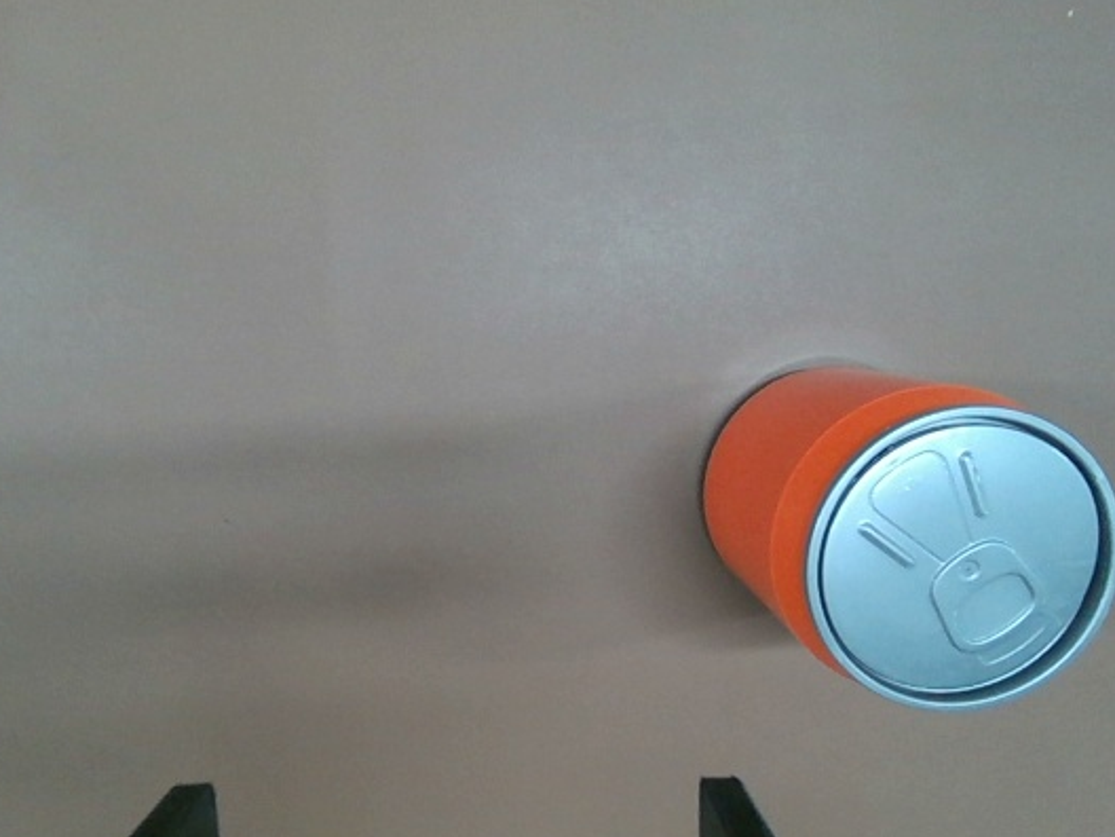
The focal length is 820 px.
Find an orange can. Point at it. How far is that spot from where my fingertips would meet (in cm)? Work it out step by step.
Where the fingertips would meet: pixel (460, 791), depth ≈ 16.4 cm
Orange can: pixel (928, 531), depth ≈ 42.1 cm
Ahead = object depth - fingertip depth = 42.1 - 16.4 = 25.7 cm
Right of the fingertips ≈ 22.5 cm
Down from the fingertips ≈ -4.0 cm
Straight-line distance = √(ahead² + right² + down²) = √(25.7² + 22.5² + (-4.0)²) = 34.4 cm
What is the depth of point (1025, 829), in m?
0.678
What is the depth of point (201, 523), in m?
0.618
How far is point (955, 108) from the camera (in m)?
0.556
